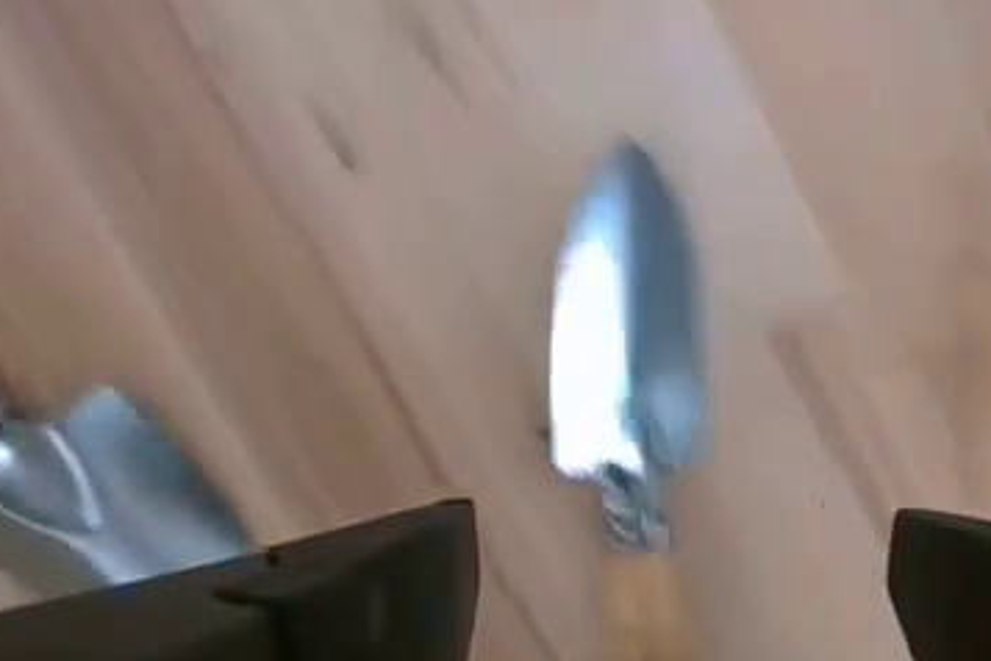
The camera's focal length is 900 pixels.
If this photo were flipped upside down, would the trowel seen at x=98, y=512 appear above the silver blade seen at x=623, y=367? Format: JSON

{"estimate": "yes"}

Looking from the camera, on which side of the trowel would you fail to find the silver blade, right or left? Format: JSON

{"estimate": "left"}

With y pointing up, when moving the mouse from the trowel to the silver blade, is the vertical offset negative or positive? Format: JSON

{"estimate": "positive"}

